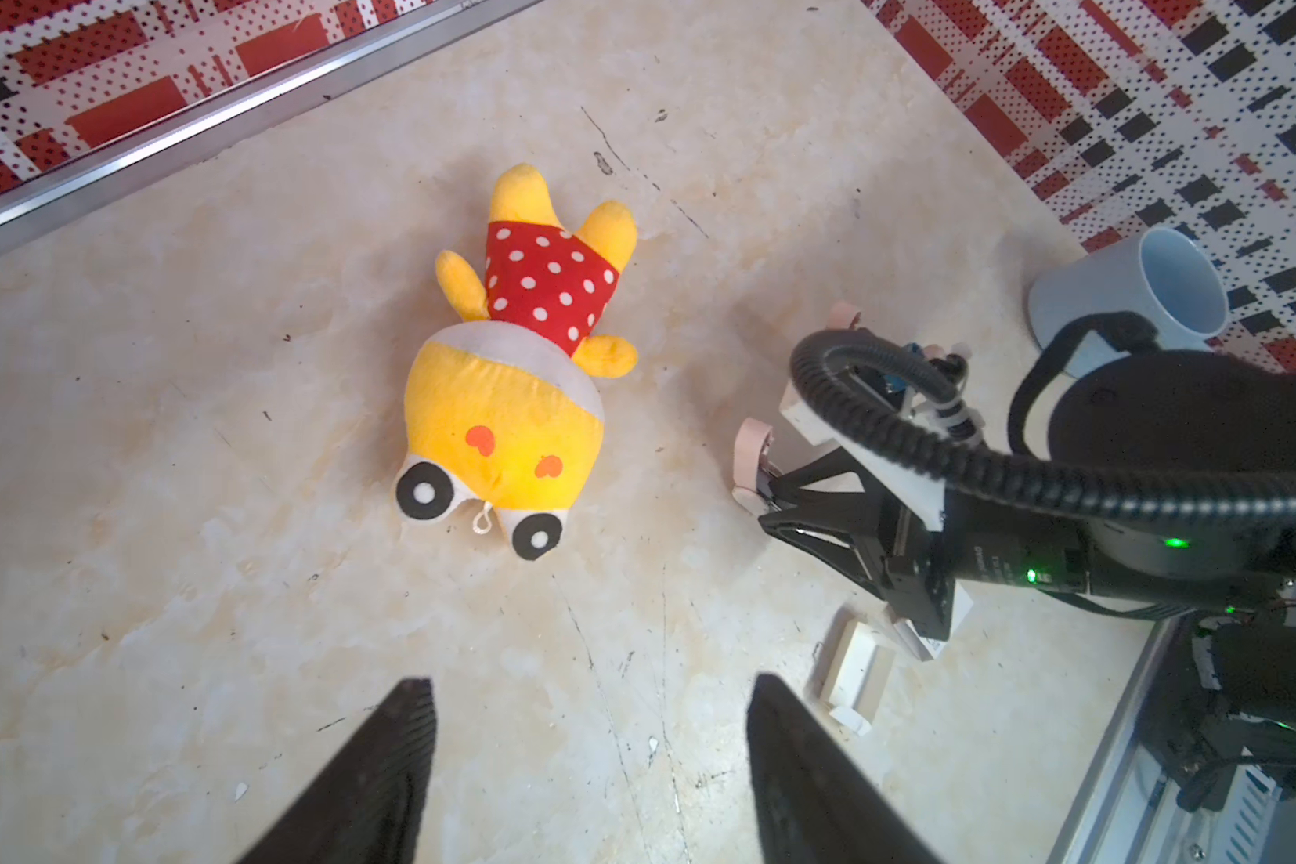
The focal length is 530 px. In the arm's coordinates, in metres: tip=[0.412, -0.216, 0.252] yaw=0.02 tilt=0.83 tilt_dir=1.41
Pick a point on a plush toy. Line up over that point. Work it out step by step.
Plush toy: at (502, 398)
Spot straight below the gripper: (504, 642)
Error right in the image ≈ -0.012 m
Error up in the image ≈ 0.113 m
Image right, in the arm's axes = (cos(yaw), sin(yaw)) = (cos(0.02), sin(0.02)) = (1.000, 0.020)
Image up, in the arm's axes = (-sin(yaw), cos(yaw)) = (-0.020, 1.000)
Move = error right · image right + error up · image up = -0.012 · (1.000, 0.020) + 0.113 · (-0.020, 1.000) = (-0.014, 0.113) m
Target = tip + move = (0.412, -0.216) + (-0.014, 0.113) = (0.398, -0.103) m
Length of the move = √((-0.014)² + 0.113²) = 0.114 m
Already lined up (within 0.02 m)? 0.114 ≥ 0.02, so no
